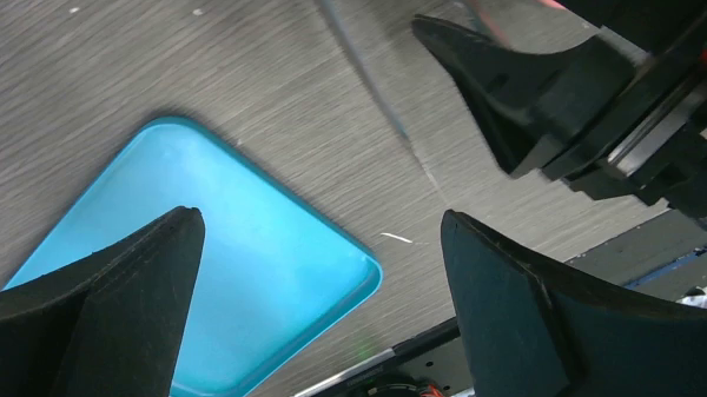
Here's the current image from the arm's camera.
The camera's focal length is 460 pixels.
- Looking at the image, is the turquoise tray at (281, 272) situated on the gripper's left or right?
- left
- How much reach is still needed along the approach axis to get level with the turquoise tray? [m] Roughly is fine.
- ~0.06 metres
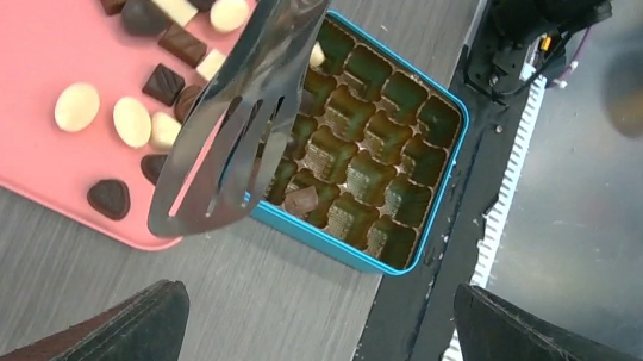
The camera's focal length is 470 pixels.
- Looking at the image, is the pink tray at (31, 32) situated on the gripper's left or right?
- left
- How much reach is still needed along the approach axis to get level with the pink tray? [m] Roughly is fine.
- ~0.27 metres
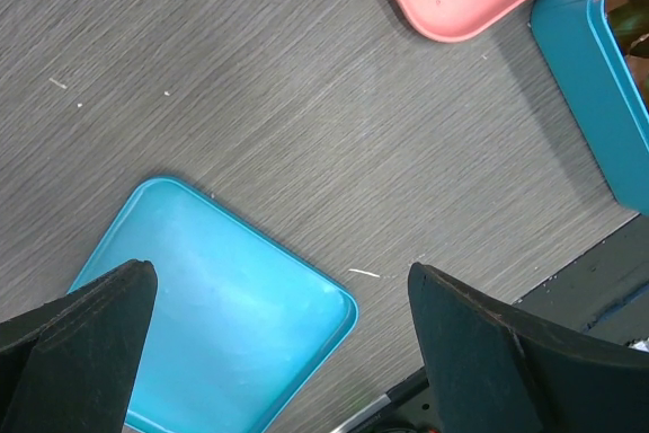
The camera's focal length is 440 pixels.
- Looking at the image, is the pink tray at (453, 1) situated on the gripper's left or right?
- right
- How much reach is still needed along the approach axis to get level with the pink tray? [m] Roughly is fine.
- ~0.20 metres
